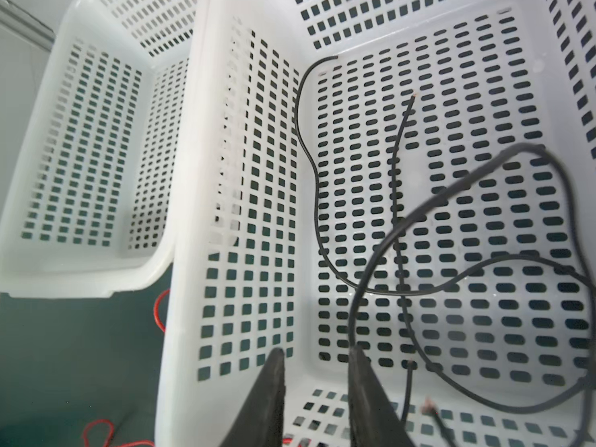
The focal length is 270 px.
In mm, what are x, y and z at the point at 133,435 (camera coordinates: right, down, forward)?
(-167, 203, 302)

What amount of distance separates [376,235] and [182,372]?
0.154m

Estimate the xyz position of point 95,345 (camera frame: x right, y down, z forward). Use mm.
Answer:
(-250, 140, 363)

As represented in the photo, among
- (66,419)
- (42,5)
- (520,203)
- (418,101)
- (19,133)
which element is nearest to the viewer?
(520,203)

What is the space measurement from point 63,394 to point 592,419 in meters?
0.516

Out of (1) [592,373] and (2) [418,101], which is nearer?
(1) [592,373]

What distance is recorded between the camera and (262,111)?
0.729 ft

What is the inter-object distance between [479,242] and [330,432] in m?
0.146

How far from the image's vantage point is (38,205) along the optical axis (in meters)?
0.319

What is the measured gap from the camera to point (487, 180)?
0.181m

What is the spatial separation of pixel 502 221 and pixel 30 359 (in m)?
0.606

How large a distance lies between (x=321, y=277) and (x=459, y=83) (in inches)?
7.25

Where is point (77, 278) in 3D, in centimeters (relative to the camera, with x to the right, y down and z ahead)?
(-16.4, 3.8, 21.7)

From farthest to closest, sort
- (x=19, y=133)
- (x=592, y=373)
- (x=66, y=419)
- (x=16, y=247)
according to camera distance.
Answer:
(x=19, y=133) > (x=66, y=419) > (x=16, y=247) > (x=592, y=373)

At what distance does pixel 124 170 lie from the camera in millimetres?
382

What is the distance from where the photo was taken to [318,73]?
0.888 ft

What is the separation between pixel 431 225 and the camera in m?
0.193

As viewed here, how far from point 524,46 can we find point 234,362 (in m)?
0.291

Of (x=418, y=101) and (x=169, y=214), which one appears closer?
(x=169, y=214)

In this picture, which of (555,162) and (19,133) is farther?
(19,133)

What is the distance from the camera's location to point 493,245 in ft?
0.567

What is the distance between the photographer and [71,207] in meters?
0.338

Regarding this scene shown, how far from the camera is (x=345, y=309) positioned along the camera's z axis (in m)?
0.213
